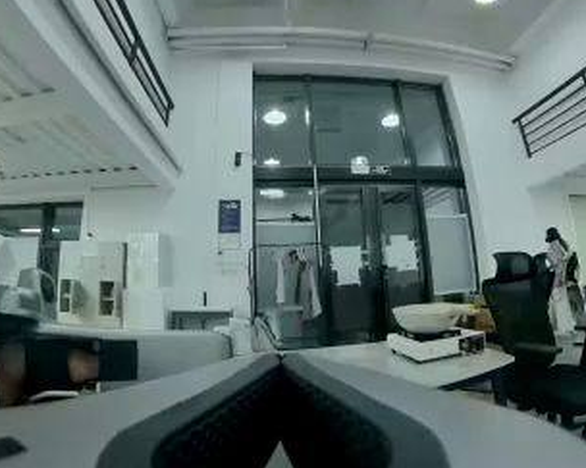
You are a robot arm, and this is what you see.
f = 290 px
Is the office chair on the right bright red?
No, it's black.
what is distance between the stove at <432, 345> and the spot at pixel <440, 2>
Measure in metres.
~5.6m
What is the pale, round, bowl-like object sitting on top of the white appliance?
It looks like a light-colored pan or wok.
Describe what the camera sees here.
This is a tall, white-walled indoor space with dark-framed glass doors and windows at the back and railings along upper levels on both sides. A clothes rack with a few garments stands near the doors, and a table on the right holds cookware beside a black office chair. The dark, textured gripper fingers meet at the bottom of the view.
